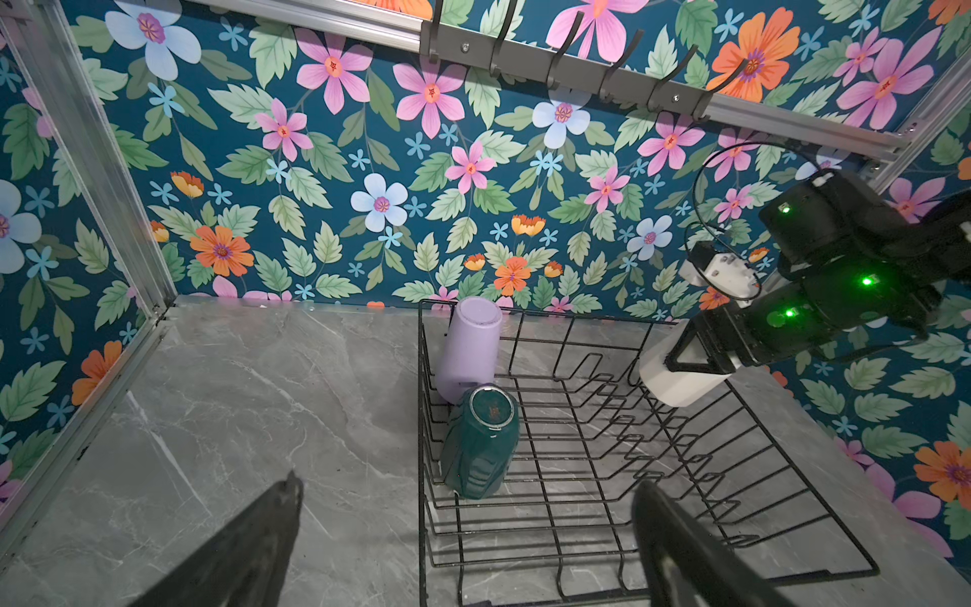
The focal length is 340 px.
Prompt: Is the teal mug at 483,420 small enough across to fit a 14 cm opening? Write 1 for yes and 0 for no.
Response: 1

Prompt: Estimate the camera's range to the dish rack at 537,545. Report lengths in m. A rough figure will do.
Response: ~0.39 m

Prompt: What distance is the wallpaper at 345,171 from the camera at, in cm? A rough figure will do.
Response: ~50 cm

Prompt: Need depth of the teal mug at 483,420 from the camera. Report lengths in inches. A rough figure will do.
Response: ~13 in

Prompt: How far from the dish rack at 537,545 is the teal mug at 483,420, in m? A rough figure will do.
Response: ~0.17 m

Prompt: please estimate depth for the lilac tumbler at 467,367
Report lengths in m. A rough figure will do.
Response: ~0.44 m

